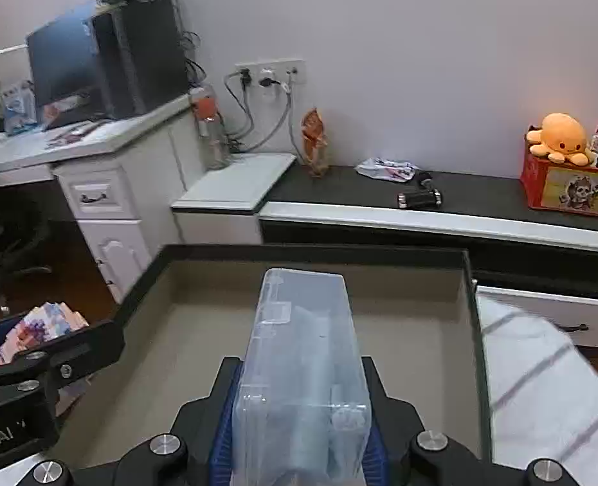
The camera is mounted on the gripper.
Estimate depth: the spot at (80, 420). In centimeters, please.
The spot at (80, 420) sits about 24.1 centimeters away.
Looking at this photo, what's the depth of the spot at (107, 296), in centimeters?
About 158.6 centimeters from the camera.
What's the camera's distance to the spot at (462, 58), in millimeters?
Close to 1065 millimeters.
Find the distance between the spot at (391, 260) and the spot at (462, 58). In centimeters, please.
approx 103.7 centimeters
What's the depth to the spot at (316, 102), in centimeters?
130.8 centimeters or so.
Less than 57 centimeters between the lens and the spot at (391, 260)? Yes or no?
Yes
